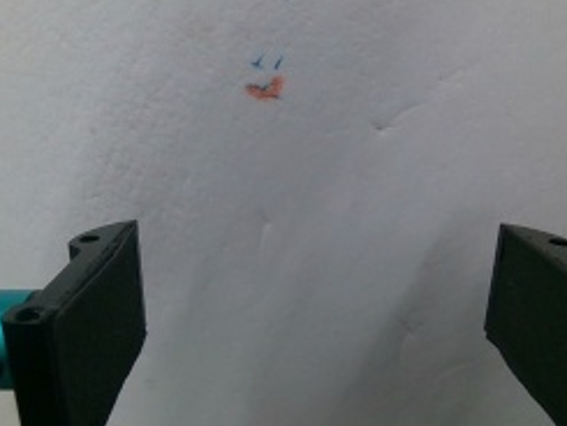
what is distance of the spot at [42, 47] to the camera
13.7 centimetres.
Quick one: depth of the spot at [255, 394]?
13.5 centimetres.
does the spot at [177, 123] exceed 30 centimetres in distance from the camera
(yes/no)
No.
